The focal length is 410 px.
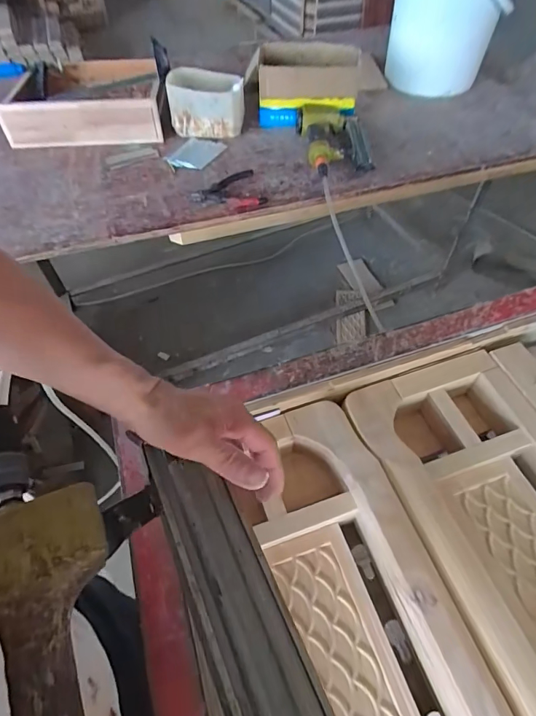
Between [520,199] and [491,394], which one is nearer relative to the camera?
[491,394]

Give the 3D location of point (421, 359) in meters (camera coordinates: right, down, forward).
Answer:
(0.220, 0.002, 0.586)

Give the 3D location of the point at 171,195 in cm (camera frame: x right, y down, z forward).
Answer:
(-20.9, -35.1, 88.7)

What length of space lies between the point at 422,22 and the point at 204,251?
1150 mm

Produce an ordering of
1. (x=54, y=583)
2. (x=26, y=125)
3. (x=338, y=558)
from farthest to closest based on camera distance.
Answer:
(x=26, y=125) > (x=338, y=558) > (x=54, y=583)

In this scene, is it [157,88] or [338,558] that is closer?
[338,558]

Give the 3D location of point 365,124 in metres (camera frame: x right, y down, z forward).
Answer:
(0.261, -0.622, 1.090)

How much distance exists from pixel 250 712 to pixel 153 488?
0.532 ft

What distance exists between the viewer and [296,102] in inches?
41.15

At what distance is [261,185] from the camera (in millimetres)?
930

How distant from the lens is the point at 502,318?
0.613m

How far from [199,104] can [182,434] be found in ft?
3.059

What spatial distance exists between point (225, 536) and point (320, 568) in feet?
0.700

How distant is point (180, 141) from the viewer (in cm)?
103.2

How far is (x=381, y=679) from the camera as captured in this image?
0.410m

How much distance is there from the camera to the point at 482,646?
1.206 ft

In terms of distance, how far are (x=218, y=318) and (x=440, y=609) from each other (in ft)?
5.752

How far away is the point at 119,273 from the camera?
1.837 meters

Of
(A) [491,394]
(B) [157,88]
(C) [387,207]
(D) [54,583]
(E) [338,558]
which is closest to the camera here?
(D) [54,583]

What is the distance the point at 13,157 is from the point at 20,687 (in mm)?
1158

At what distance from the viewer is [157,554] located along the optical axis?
431mm

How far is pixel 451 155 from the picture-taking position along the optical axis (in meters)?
0.977

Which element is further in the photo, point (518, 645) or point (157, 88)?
point (157, 88)
